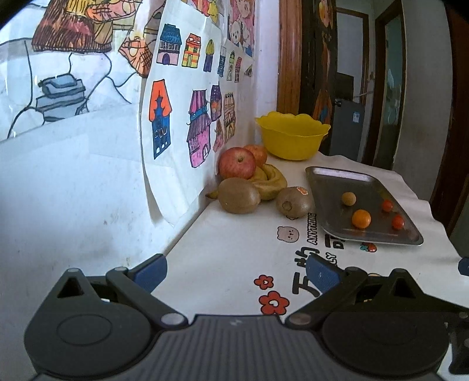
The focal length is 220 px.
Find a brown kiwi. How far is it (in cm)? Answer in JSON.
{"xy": [238, 196], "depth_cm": 32.2}
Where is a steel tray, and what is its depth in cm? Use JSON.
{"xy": [329, 183], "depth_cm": 47.2}
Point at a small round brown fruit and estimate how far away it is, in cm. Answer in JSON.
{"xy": [349, 199], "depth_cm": 37.2}
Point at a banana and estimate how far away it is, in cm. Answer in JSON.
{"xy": [272, 180], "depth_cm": 37.8}
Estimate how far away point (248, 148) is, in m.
0.494
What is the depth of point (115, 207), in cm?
16.6
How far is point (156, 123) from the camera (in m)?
0.199
